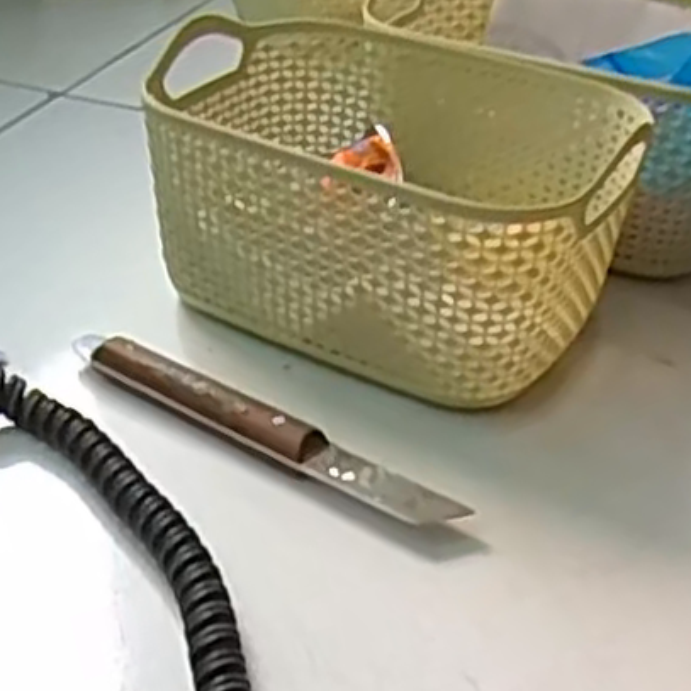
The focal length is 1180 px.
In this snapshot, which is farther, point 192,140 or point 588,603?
point 192,140

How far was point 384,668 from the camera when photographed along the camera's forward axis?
312 mm

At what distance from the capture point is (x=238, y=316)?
1.401 feet

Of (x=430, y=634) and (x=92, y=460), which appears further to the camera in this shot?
(x=92, y=460)

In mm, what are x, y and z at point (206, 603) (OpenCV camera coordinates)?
(-37, 69, 312)

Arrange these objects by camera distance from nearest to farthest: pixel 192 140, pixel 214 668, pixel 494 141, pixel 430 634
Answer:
1. pixel 214 668
2. pixel 430 634
3. pixel 192 140
4. pixel 494 141

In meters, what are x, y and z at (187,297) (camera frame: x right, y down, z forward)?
(-0.059, -0.018, 0.439)

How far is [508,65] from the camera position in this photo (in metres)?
0.450

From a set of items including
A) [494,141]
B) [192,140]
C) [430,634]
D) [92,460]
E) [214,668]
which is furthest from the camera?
[494,141]

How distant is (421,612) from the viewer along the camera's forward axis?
13.00 inches

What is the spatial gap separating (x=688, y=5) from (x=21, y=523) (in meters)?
0.356

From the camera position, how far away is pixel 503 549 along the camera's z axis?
35.2 cm

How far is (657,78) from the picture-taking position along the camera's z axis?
17.10 inches

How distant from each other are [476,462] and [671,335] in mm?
117

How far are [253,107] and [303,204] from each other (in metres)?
0.117

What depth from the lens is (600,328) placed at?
0.452m

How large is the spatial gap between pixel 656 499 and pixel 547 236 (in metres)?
0.088

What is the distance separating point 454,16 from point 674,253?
0.168 metres

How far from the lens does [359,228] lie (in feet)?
1.225

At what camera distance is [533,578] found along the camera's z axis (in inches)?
13.57

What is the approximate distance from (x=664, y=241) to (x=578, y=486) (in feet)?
0.438

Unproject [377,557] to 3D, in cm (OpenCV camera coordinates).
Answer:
(0.9, 6.2, 34.3)

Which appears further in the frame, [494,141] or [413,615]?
[494,141]
